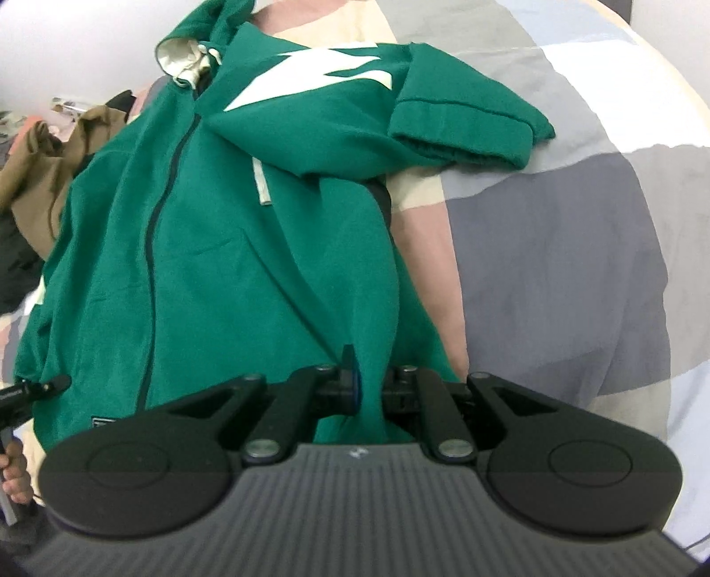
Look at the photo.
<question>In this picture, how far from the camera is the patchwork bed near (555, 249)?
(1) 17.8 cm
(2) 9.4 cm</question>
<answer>1</answer>
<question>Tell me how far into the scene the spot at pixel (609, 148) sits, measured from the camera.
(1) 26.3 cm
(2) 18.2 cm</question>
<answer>2</answer>
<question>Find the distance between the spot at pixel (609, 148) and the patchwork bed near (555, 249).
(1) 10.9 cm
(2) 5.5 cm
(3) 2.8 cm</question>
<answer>1</answer>
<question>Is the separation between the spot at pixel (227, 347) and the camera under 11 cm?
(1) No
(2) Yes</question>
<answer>1</answer>
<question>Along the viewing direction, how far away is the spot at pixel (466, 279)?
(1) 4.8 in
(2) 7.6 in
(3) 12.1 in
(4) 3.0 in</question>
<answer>2</answer>
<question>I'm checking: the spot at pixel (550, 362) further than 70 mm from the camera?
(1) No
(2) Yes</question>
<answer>2</answer>
